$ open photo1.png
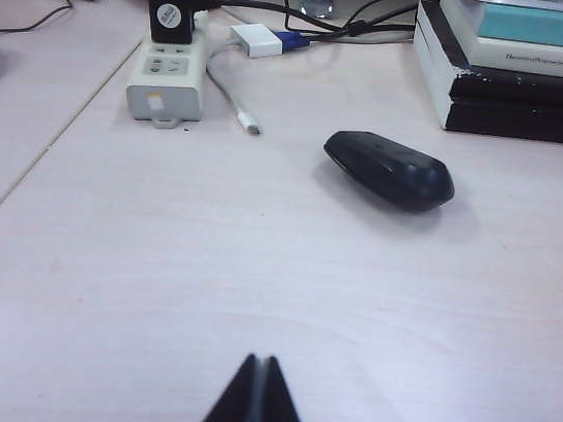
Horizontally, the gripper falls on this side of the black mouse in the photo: left
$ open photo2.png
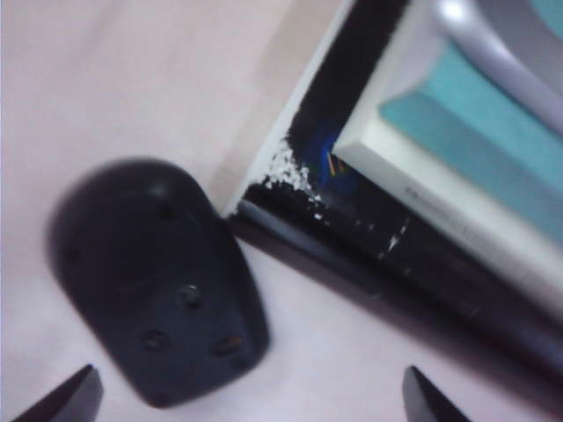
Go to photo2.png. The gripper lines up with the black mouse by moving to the left.
